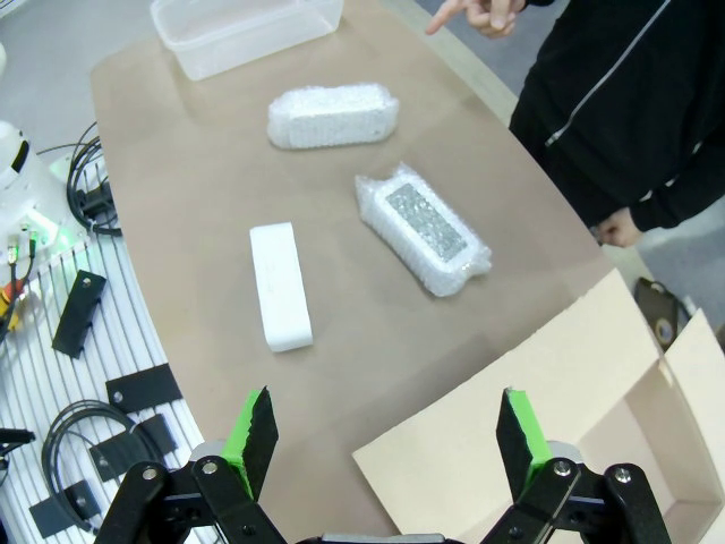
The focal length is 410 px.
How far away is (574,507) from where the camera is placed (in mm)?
80

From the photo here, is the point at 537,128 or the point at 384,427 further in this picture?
the point at 537,128

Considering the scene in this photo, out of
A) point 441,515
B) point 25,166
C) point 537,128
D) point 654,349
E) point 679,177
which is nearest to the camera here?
point 441,515

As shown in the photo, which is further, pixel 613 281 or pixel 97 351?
pixel 97 351

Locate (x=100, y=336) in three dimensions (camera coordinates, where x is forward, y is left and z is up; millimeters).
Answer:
(591, 443, -89)

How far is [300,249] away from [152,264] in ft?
0.653

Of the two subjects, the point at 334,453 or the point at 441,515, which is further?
the point at 334,453

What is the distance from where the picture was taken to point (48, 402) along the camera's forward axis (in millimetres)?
537

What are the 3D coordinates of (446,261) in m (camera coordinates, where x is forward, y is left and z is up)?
(0.463, -0.096, 0.025)

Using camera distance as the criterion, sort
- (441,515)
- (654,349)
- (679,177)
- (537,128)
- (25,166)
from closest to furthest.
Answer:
(441,515) → (654,349) → (25,166) → (679,177) → (537,128)

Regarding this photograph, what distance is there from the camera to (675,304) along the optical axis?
5.059 feet

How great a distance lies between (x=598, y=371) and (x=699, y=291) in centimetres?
185.9

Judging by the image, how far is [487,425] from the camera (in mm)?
334

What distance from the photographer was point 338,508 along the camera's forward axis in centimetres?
40.8

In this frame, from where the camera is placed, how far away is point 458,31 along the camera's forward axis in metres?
2.021

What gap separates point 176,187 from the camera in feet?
1.742

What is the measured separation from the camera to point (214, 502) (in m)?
0.080

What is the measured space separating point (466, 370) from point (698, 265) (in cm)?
196.1

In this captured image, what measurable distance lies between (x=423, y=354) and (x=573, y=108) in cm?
48.5

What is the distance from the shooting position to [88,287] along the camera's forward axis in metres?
0.600

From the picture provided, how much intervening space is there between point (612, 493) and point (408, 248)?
415 millimetres

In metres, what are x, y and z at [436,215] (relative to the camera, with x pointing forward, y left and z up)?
(0.484, -0.089, 0.081)

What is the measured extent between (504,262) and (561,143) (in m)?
0.291
